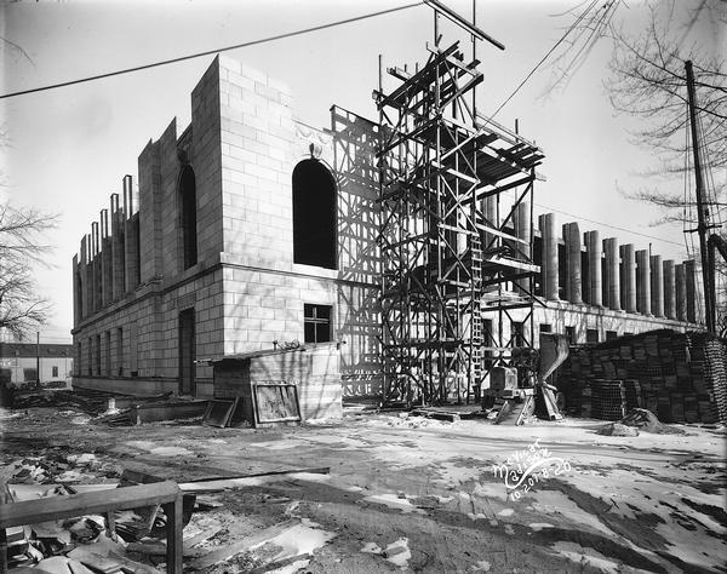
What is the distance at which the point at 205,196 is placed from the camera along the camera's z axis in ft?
48.4

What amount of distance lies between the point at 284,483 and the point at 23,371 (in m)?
79.2

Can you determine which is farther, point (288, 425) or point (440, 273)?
point (440, 273)

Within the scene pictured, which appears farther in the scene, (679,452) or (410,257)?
(410,257)

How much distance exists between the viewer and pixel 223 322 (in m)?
13.5

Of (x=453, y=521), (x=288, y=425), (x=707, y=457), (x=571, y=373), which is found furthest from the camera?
(x=571, y=373)

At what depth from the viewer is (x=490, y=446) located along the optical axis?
8.22 meters

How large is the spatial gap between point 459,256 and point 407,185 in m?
3.48

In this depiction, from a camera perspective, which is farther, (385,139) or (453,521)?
(385,139)

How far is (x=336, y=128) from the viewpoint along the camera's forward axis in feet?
56.3

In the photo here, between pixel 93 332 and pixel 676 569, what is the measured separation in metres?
34.8

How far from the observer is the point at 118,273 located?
2561 centimetres

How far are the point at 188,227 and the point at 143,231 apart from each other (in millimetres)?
3826

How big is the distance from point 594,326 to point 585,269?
408cm

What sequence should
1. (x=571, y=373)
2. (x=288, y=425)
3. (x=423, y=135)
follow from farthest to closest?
1. (x=423, y=135)
2. (x=571, y=373)
3. (x=288, y=425)

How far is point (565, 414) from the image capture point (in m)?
12.9

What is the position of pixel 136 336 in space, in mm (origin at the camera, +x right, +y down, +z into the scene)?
(-11542, 2493, 20969)

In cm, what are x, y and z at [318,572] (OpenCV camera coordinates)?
(-38, 237, 343)

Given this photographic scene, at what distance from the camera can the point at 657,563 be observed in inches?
143

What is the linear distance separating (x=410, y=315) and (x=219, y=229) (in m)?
7.91

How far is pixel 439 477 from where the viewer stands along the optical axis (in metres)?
6.05

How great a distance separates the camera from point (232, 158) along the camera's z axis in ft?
46.1

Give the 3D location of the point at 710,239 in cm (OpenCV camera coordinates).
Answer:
(1168, -161, 1389)
